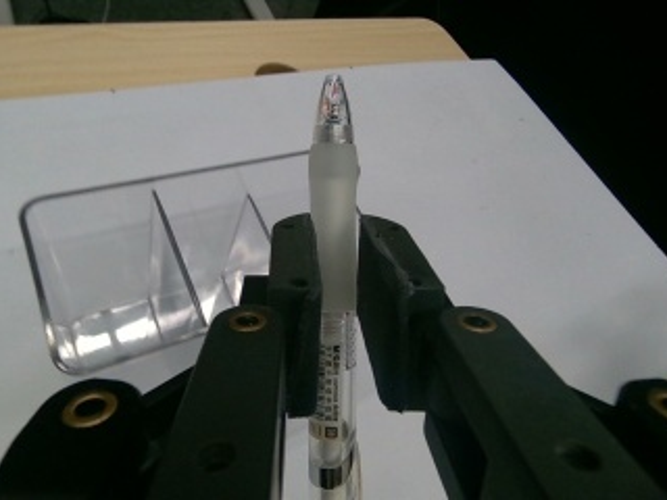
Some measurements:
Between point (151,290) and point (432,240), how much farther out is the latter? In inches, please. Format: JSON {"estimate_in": 3.5}
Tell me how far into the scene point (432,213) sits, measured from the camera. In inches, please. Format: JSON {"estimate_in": 13.1}
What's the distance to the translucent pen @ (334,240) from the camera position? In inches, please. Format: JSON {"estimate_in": 3.7}
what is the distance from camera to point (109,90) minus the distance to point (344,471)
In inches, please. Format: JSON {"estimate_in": 8.6}
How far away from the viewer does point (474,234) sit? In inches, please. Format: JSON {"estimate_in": 13.3}
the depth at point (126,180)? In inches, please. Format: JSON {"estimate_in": 10.2}
